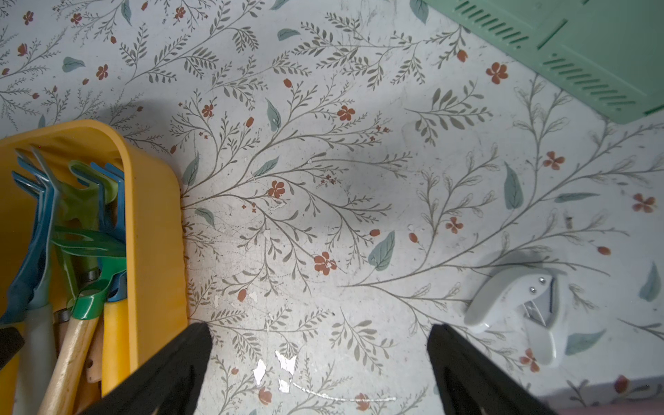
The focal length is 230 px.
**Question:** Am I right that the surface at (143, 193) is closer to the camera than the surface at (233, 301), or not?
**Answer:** yep

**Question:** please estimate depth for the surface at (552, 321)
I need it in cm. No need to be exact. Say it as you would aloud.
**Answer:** sixteen centimetres

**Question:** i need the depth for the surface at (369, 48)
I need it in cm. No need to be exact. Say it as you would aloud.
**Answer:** twenty-two centimetres

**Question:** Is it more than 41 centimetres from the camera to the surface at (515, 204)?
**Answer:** nope

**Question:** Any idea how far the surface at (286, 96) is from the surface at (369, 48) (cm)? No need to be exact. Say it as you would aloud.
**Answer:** nine centimetres

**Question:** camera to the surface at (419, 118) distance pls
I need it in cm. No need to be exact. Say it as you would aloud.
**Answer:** twenty-one centimetres

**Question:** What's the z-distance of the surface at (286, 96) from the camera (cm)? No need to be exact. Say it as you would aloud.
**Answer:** twenty-three centimetres

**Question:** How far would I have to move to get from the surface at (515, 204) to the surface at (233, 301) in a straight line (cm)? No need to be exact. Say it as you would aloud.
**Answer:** twenty-six centimetres

